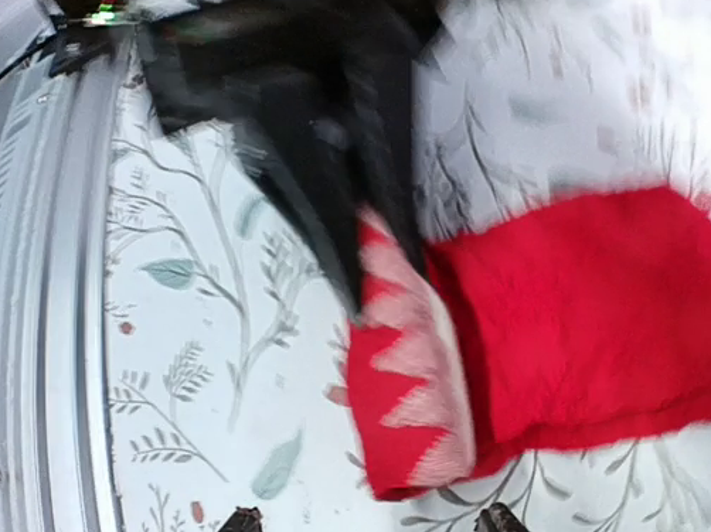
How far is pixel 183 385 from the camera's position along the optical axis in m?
0.179

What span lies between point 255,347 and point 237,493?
0.055 meters

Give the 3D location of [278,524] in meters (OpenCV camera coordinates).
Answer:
(-0.027, 0.088, 0.147)

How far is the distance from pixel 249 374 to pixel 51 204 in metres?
0.182

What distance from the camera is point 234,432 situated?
16.5 cm

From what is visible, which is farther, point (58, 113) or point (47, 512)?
point (58, 113)

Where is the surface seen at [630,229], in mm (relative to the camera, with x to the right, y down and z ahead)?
(96, -13, 150)

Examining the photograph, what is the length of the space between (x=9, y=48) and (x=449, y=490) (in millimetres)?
586

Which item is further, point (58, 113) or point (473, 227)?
point (58, 113)

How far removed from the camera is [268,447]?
16.0 centimetres

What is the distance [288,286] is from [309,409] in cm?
4.9

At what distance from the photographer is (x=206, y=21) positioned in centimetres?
11.2

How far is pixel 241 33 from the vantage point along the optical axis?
11.3 centimetres

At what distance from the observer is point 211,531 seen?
150 millimetres

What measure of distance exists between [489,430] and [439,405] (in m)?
0.031

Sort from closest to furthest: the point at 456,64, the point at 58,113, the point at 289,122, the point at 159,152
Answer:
the point at 289,122
the point at 456,64
the point at 159,152
the point at 58,113

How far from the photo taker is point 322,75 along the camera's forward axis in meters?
0.121

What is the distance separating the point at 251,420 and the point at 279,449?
0.015 meters

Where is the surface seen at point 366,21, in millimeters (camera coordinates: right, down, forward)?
(3, -68, 124)

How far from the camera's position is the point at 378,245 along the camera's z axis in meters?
0.134

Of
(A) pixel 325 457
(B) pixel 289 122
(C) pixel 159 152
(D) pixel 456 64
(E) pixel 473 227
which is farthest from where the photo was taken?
(C) pixel 159 152

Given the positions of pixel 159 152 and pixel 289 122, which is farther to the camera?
pixel 159 152

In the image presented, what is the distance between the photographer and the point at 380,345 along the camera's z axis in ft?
0.417
